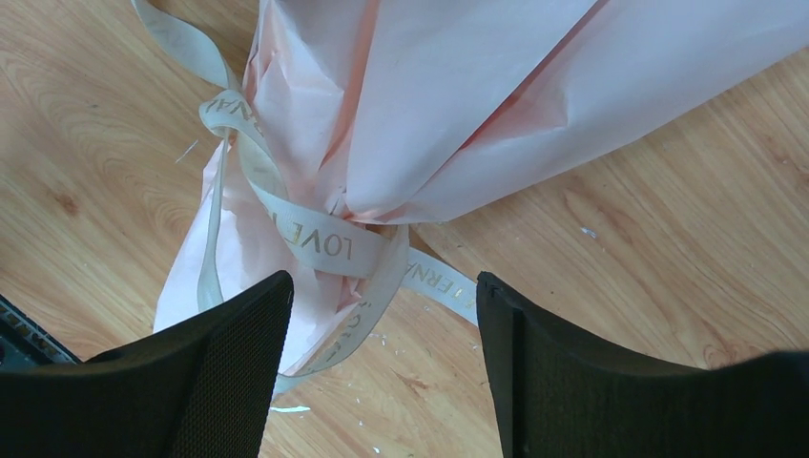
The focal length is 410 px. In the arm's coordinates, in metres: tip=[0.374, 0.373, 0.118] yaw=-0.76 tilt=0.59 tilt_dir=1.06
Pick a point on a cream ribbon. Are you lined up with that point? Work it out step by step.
Cream ribbon: at (383, 261)
Where the gripper would land: (410, 227)
Error right in the image ~ -0.011 m
Error up in the image ~ -0.013 m
Image right, in the arm's axes = (cos(yaw), sin(yaw)) = (cos(-0.76), sin(-0.76)) = (0.725, -0.689)
Image up, in the arm's axes = (-sin(yaw), cos(yaw)) = (0.689, 0.725)
Move = error right * image right + error up * image up = -0.011 * (0.725, -0.689) + (-0.013) * (0.689, 0.725) = (-0.017, -0.002) m
Target = tip + move = (0.374, 0.373) + (-0.017, -0.002) = (0.357, 0.371) m
Length of the move = sqrt((-0.017)**2 + (-0.002)**2) = 0.017 m
Lined up (within 0.02 m)? 0.017 < 0.02, so yes
